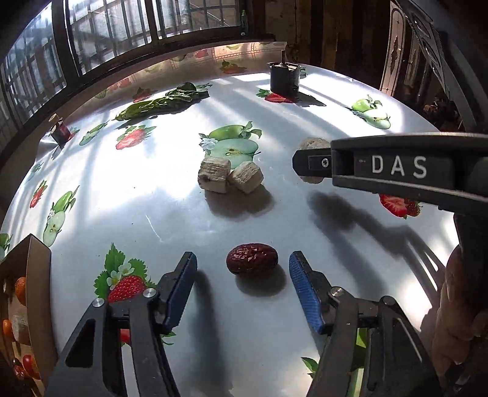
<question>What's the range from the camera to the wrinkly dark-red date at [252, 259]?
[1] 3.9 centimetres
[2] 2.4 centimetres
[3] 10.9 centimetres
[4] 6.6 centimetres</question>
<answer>[3] 10.9 centimetres</answer>
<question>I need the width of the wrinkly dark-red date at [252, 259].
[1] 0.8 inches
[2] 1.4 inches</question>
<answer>[1] 0.8 inches</answer>
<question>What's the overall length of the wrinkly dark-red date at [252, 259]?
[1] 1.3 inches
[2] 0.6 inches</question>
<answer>[1] 1.3 inches</answer>
